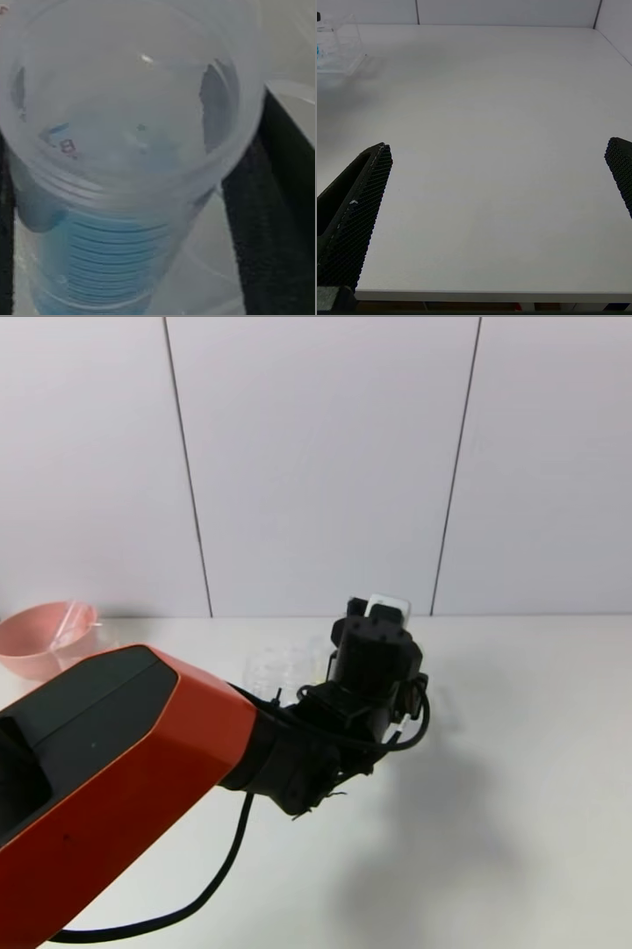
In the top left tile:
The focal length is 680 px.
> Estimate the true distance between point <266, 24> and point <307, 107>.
36 millimetres
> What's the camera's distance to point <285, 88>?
233 millimetres
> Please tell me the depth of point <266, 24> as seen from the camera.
247 millimetres
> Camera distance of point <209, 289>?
197 millimetres
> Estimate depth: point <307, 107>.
230 millimetres
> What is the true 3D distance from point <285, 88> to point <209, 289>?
75 millimetres
